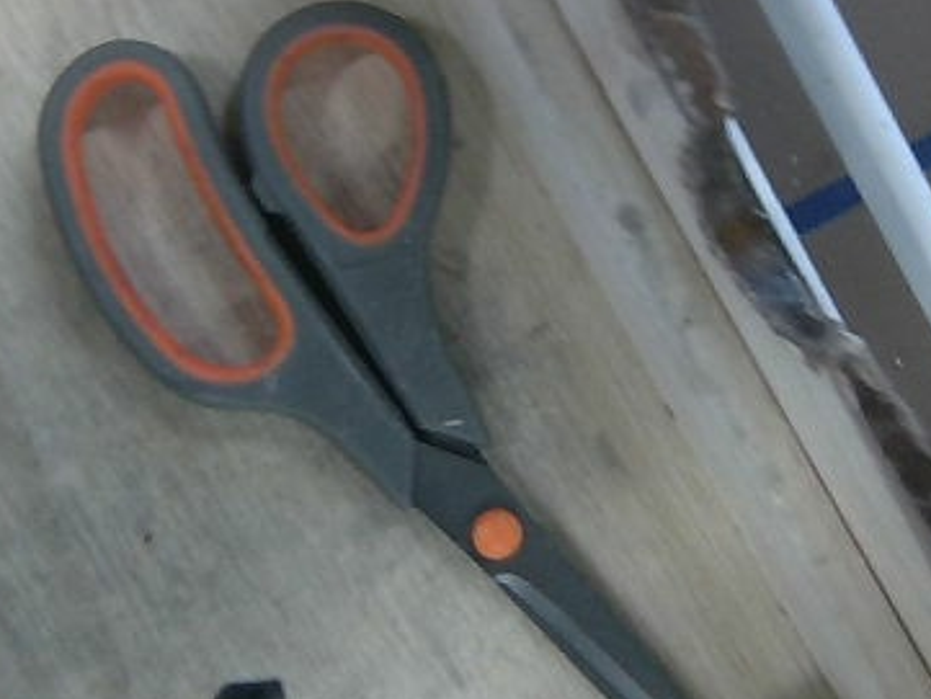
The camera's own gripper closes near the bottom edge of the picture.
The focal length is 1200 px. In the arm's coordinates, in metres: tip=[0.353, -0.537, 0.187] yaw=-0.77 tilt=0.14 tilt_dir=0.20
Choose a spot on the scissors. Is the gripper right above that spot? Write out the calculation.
Scissors: at (339, 352)
Spot straight below the gripper: (583, 552)
Error right in the image ~ -0.047 m
Error up in the image ~ 0.043 m
Image right, in the arm's axes = (cos(yaw), sin(yaw)) = (cos(-0.77), sin(-0.77)) = (0.718, -0.696)
Image up, in the arm's axes = (-sin(yaw), cos(yaw)) = (0.696, 0.718)
Move = error right * image right + error up * image up = -0.047 * (0.718, -0.696) + 0.043 * (0.696, 0.718) = (-0.004, 0.064) m
Target = tip + move = (0.353, -0.537) + (-0.004, 0.064) = (0.349, -0.473) m
Length of the move = sqrt((-0.004)**2 + 0.064**2) = 0.064 m
Lined up (within 0.02 m)? 0.064 >= 0.02, so no
